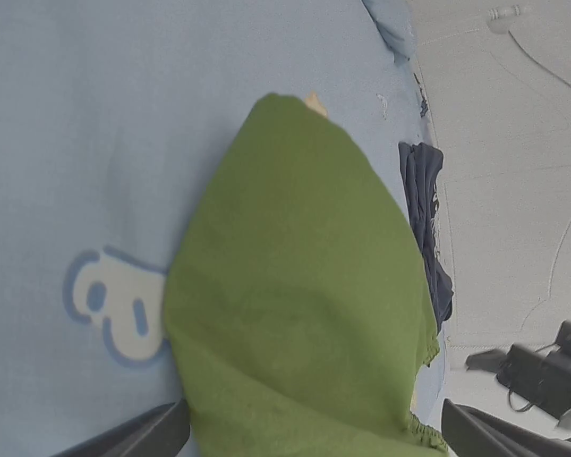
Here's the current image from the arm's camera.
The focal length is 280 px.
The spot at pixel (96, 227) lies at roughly 80mm from the camera.
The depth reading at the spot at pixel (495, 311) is 652mm.
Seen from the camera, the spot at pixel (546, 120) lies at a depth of 653mm.
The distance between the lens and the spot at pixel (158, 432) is 64mm.
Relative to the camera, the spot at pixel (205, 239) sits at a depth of 99mm.
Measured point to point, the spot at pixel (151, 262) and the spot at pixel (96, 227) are 22mm apart.
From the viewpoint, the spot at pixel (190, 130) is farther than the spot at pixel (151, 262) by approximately 24mm.
